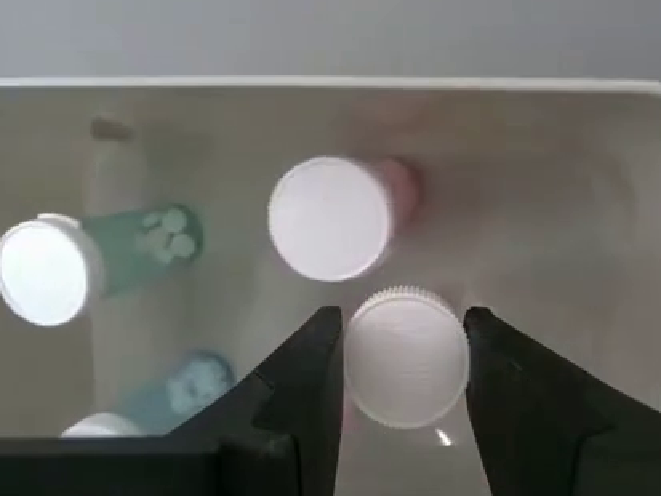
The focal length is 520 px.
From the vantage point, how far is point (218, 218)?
196 millimetres

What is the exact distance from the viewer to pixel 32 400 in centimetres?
19.2

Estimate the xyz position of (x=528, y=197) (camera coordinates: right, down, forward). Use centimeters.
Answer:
(6.6, -1.7, 16.9)

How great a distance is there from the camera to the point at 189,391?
201 millimetres

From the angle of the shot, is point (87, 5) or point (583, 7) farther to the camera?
point (87, 5)

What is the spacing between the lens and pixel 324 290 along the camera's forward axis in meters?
0.19

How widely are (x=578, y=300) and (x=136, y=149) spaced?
6.64 inches

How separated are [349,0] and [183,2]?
61 millimetres

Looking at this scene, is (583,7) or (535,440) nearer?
(535,440)

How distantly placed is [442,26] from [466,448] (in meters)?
0.15

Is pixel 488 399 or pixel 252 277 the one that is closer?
pixel 488 399

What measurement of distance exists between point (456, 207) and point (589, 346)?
6.6cm

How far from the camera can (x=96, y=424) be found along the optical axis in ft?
0.52

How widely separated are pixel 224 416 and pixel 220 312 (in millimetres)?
142

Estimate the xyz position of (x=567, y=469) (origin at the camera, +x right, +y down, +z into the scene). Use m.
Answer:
(0.029, 0.027, 0.062)

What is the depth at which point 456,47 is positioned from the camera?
0.547ft

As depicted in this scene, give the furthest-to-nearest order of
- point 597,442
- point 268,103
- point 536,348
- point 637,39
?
point 268,103, point 637,39, point 536,348, point 597,442

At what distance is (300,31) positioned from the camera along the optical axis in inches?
7.03

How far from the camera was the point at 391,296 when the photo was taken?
10.6cm

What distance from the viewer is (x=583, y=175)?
164mm

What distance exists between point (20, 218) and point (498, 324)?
0.541 ft

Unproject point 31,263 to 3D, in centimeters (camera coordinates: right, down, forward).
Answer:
(-8.1, 0.4, 14.4)

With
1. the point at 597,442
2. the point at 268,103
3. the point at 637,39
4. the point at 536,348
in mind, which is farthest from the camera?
the point at 268,103
